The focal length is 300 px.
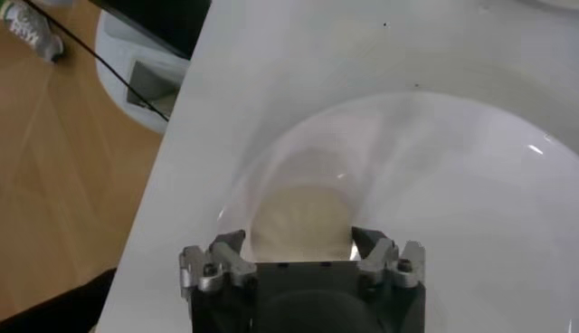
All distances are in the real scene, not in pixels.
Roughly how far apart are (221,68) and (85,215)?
1.145 metres

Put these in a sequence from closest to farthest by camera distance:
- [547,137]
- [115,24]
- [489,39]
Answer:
1. [547,137]
2. [489,39]
3. [115,24]

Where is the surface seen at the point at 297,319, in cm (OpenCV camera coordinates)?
(0.2, 6.1, 12.3)

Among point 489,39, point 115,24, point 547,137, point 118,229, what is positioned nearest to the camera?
point 547,137

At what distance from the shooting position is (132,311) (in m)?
0.265

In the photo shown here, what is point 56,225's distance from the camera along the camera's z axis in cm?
113.6

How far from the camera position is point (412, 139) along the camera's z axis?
233mm

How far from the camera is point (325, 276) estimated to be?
15.5 cm

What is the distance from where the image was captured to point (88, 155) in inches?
44.89

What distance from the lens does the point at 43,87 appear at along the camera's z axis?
1185 millimetres

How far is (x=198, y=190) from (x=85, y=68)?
4.053 ft

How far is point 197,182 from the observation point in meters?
0.268

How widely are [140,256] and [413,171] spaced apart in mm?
249

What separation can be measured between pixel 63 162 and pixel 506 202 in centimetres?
140.2

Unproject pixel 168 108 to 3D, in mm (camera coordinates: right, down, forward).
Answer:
(-401, -208, 970)

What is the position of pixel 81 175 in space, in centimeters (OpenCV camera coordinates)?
(-80.7, 1.2, 113.8)

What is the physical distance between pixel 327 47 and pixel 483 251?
213 mm

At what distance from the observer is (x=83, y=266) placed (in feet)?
3.642

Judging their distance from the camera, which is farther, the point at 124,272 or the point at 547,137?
the point at 124,272

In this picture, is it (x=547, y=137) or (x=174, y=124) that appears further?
(x=174, y=124)

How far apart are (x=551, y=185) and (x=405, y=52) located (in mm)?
152

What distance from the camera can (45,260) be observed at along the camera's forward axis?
1130 mm

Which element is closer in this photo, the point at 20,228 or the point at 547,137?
the point at 547,137
